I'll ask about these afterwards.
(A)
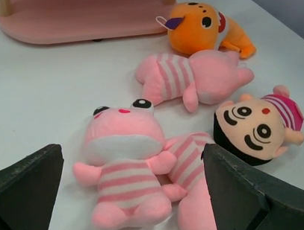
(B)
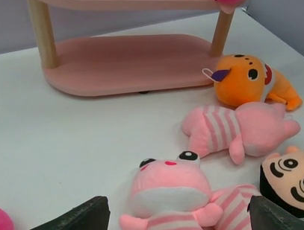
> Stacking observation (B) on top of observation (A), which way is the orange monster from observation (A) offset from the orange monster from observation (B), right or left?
Left.
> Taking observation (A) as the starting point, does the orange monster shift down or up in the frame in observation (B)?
Down.
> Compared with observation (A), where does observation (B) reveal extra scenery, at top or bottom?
Top.
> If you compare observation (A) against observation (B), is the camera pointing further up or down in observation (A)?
Down.
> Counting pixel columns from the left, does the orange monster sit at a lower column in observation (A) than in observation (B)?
Yes.
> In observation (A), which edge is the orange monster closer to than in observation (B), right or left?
Left.
